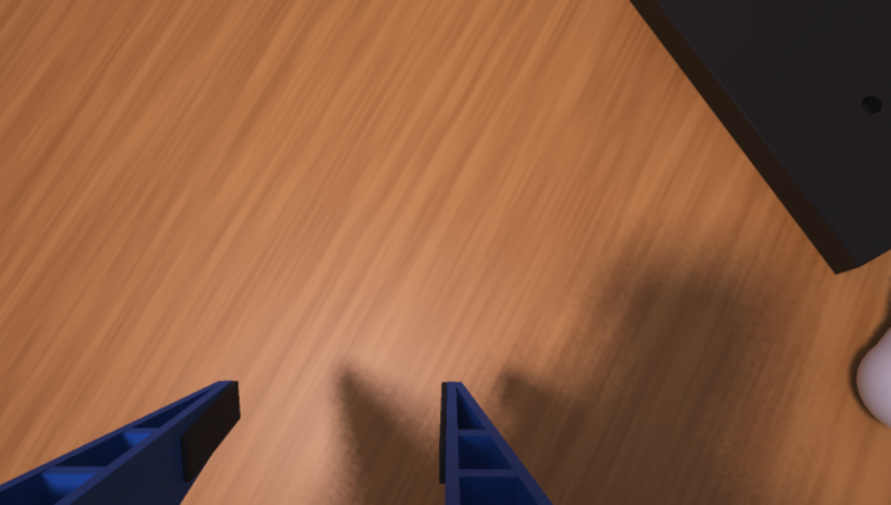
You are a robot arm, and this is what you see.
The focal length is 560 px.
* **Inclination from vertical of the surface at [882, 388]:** 21 degrees
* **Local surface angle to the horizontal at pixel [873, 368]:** 80 degrees
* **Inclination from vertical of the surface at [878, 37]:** 90 degrees
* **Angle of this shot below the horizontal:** 76 degrees
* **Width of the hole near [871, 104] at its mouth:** 0.5 cm
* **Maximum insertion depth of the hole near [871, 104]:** 0.4 cm
